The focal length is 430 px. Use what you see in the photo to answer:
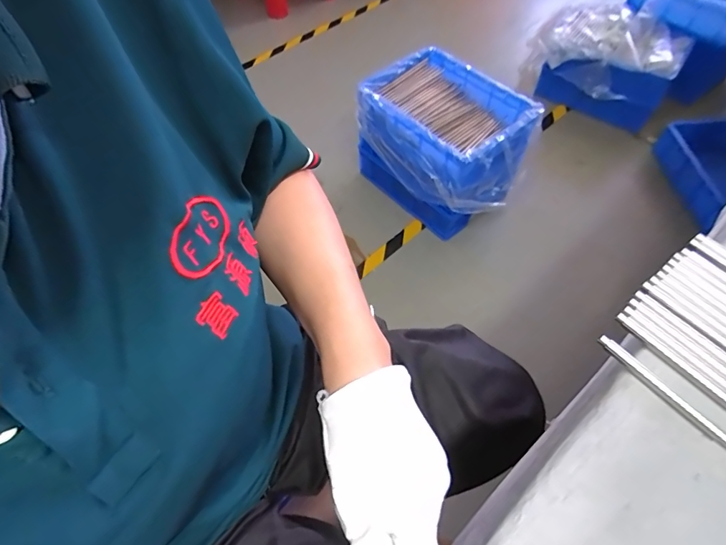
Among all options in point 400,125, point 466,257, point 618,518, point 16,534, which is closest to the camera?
point 16,534

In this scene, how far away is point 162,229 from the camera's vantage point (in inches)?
7.23

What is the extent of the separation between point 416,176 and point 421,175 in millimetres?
15

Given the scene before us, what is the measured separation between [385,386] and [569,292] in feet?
3.993

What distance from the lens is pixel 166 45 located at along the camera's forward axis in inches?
7.86

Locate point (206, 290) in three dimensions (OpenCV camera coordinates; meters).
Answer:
(-0.073, 0.009, 0.200)

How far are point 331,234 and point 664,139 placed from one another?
1.411 meters

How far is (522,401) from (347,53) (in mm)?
1959

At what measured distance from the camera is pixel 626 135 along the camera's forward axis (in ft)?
4.802

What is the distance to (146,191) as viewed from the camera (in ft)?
0.589

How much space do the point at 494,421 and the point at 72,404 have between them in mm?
389

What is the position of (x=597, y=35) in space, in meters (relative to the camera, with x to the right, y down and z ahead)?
(0.711, -0.718, 1.304)

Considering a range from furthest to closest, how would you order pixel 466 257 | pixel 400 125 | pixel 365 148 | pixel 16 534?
1. pixel 466 257
2. pixel 365 148
3. pixel 400 125
4. pixel 16 534

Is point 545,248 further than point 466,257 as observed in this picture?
No

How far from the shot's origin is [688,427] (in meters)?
0.252

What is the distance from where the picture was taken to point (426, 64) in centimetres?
120.1

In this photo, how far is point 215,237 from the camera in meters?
0.215

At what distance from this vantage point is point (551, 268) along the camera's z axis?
52.74 inches

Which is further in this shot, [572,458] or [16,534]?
[572,458]

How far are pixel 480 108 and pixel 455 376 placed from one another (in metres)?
0.916

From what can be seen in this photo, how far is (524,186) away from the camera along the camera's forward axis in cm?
140.2

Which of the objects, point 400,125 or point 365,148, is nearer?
point 400,125

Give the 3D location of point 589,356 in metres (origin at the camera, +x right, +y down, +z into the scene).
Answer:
(0.665, 0.247, 1.262)
